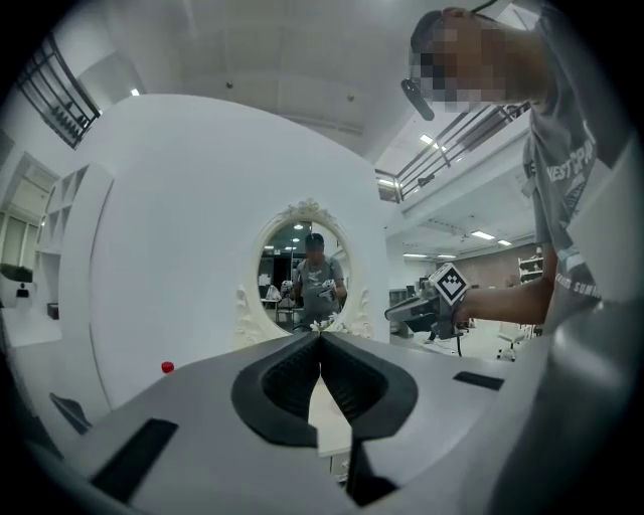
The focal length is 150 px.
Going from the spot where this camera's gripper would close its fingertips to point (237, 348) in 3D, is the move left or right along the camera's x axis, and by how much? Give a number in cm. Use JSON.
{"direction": "left", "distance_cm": 36.5}

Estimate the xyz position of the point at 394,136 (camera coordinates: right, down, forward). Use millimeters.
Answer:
(2059, -3363, 3265)

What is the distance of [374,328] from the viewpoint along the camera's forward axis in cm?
74.7

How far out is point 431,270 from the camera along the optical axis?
4.361 m

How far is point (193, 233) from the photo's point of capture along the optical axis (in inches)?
23.24

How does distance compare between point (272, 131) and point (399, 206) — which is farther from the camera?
point (399, 206)

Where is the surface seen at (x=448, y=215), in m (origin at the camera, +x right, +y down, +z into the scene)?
(2.776, -0.923, 2.658)

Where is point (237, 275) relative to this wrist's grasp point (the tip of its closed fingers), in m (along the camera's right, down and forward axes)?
(-0.363, 0.020, 0.500)

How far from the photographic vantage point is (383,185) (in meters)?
3.129

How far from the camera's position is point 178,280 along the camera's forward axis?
54.5cm

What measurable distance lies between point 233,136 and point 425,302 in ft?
4.131

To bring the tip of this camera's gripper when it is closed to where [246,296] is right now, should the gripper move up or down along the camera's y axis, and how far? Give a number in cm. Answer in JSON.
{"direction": "down", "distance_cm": 10.9}

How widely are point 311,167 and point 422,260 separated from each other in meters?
4.945

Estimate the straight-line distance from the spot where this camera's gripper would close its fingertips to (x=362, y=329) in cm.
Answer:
67.7

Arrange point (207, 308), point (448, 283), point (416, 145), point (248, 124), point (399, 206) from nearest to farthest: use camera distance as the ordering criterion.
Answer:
point (448, 283) → point (207, 308) → point (248, 124) → point (399, 206) → point (416, 145)

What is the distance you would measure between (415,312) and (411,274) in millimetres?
4641

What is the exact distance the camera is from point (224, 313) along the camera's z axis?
572 millimetres

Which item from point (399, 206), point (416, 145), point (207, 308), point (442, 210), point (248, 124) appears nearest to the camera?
point (207, 308)

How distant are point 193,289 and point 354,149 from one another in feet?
19.775

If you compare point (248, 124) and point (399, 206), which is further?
point (399, 206)

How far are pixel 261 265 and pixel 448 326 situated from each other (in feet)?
2.340

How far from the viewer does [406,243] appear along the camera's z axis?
4304mm

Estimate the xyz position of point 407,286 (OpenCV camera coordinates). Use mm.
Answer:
(2534, 816, 4044)

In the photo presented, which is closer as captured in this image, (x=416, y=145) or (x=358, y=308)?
(x=358, y=308)

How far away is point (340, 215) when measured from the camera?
0.799 meters

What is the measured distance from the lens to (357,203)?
85.7cm

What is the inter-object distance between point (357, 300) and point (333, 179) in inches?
27.31
